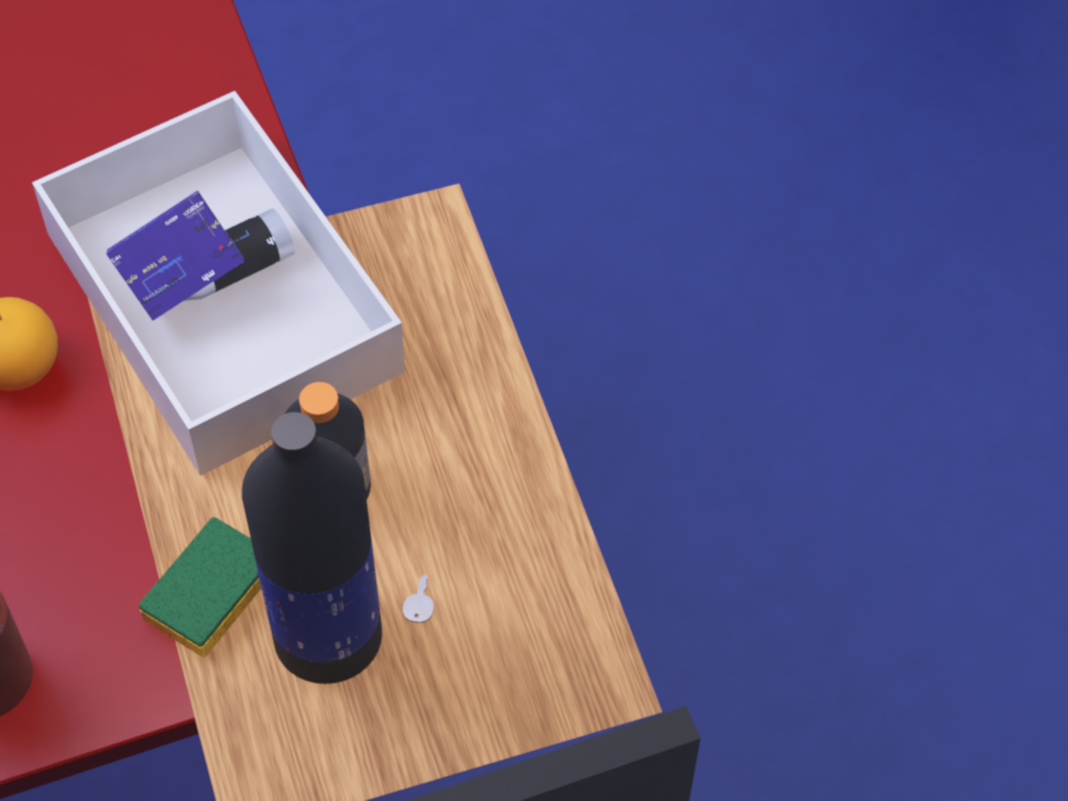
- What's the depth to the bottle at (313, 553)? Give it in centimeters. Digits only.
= 150
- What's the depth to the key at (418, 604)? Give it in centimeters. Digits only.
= 171
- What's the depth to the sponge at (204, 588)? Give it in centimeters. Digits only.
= 169
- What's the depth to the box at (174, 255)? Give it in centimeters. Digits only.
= 180
